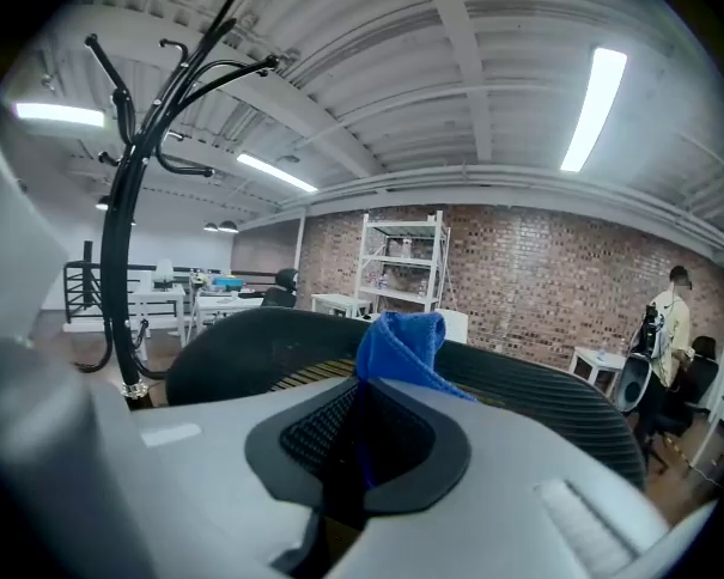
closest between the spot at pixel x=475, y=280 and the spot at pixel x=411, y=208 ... spot at pixel x=475, y=280
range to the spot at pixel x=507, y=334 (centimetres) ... 180
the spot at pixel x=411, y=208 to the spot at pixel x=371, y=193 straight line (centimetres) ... 81
